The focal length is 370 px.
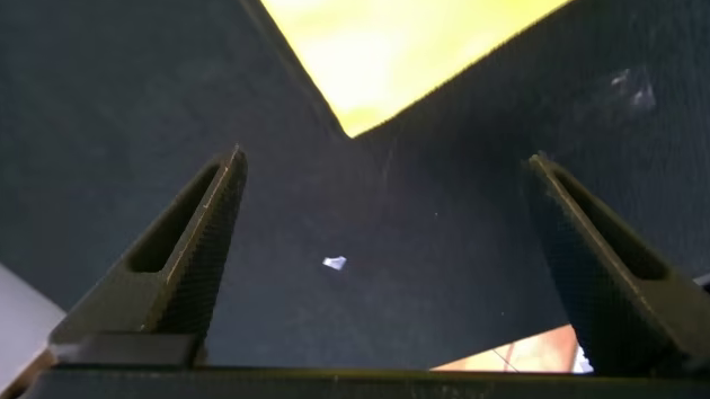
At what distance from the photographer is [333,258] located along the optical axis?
0.838ft

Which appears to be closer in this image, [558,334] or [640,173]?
[640,173]

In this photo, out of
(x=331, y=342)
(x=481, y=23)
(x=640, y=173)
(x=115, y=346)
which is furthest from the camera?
(x=331, y=342)

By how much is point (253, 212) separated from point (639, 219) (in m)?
0.237

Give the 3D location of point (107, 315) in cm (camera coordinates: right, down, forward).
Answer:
(-4.6, 2.1, 6.6)

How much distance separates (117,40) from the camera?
0.199 metres

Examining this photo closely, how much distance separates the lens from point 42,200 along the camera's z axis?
0.259 meters

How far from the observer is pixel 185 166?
9.19 inches

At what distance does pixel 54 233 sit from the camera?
273mm

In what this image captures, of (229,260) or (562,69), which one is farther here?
(229,260)

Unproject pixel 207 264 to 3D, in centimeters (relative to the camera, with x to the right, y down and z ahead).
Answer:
(-3.7, 1.6, 9.1)

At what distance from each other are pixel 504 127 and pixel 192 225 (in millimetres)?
167

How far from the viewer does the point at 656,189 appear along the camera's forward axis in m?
0.201

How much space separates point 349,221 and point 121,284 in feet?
0.562

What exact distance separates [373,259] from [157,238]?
0.178 metres

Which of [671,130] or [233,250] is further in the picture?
[233,250]

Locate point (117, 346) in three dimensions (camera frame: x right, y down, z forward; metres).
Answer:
(-0.040, 0.025, 0.061)

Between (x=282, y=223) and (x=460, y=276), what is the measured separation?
124 millimetres

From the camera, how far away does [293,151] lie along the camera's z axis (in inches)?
8.68

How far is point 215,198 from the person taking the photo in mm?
97

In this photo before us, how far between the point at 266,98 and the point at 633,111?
193 millimetres

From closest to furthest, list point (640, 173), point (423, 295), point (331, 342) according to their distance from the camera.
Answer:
point (640, 173), point (423, 295), point (331, 342)

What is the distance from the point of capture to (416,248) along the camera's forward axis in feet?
0.783
